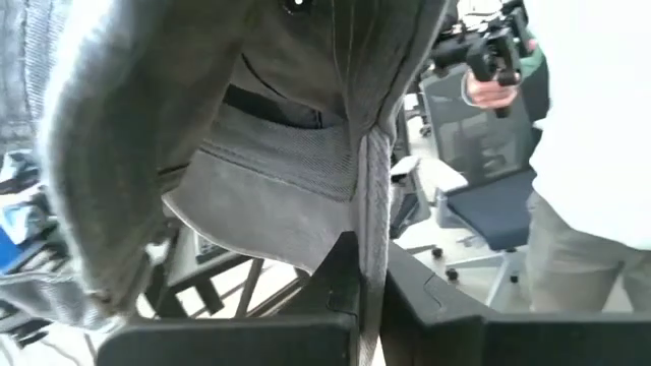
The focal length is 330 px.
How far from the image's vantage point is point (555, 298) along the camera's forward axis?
82.5 centimetres

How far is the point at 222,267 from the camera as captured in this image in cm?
104.4

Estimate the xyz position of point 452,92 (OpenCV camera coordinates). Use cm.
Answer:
(57.3, -43.7, 151.9)

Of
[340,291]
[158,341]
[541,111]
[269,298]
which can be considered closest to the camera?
[158,341]

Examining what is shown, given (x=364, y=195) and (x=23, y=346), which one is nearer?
(x=364, y=195)

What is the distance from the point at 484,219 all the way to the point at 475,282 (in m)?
0.601

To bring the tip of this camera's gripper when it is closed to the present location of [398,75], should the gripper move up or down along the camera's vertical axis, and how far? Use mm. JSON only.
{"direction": "up", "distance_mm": 46}

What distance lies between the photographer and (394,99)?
8.1cm

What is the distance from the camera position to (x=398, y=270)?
0.077m

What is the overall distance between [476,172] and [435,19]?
1.762 meters

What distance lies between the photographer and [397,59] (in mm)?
80

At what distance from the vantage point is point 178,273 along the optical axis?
40.17 inches

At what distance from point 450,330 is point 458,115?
1.668 metres

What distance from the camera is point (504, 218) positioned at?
54.80 inches

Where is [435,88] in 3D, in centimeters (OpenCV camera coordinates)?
(49.2, -44.6, 150.2)

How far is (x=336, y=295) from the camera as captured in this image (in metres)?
0.065

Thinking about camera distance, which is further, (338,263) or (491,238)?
(491,238)

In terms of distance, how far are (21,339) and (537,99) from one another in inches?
84.41

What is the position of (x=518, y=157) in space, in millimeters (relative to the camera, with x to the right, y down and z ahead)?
(975, -151, 1679)

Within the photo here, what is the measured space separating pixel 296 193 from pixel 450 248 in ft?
7.421

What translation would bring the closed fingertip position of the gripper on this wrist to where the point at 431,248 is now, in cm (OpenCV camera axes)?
(70.3, 40.9, 215.8)

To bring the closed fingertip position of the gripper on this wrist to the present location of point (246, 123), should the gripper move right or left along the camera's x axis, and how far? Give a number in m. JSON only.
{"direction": "left", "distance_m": 0.044}

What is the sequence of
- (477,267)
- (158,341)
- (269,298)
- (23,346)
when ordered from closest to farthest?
1. (158,341)
2. (269,298)
3. (23,346)
4. (477,267)

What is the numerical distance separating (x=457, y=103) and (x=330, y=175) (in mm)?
1581

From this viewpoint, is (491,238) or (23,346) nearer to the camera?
(23,346)

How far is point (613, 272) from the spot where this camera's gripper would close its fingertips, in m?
0.923

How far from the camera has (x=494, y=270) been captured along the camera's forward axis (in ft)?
6.125
